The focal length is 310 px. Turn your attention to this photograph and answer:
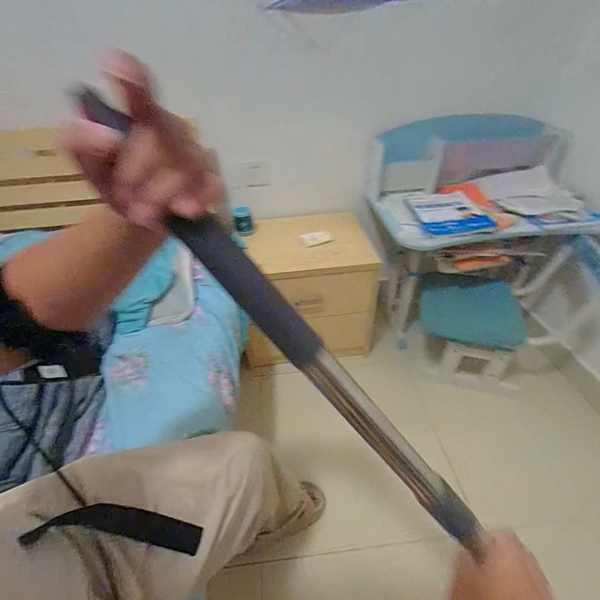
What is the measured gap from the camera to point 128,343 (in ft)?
2.55

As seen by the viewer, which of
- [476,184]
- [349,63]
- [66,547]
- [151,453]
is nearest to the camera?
[66,547]

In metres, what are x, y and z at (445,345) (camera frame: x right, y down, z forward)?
(0.529, 0.164, 1.125)

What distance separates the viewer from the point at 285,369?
1.19 meters

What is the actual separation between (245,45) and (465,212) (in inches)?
34.05

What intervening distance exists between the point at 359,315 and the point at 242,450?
72.1 cm

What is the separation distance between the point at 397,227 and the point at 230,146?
0.66 m

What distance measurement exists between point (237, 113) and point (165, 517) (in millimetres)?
1293

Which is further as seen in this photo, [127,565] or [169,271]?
[169,271]

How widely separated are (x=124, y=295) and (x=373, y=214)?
2.812 feet

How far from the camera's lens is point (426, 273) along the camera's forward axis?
118.7 cm

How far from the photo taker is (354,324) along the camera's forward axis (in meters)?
1.15

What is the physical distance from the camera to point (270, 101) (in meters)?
1.18

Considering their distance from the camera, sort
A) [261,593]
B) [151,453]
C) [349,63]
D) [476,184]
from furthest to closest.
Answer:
[476,184] > [349,63] > [261,593] > [151,453]

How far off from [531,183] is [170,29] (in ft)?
3.90

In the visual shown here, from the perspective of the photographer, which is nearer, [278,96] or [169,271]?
[169,271]

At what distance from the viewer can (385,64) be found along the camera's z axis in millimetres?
1059

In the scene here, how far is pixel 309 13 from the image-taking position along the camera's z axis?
0.88 metres

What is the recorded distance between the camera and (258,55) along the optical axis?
1007 mm

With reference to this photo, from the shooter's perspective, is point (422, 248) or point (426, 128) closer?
point (422, 248)

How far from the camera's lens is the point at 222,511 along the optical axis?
459mm

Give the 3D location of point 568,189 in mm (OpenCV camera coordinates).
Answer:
(886, -363, 1021)

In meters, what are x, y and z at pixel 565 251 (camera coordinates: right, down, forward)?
(0.831, -0.150, 0.971)
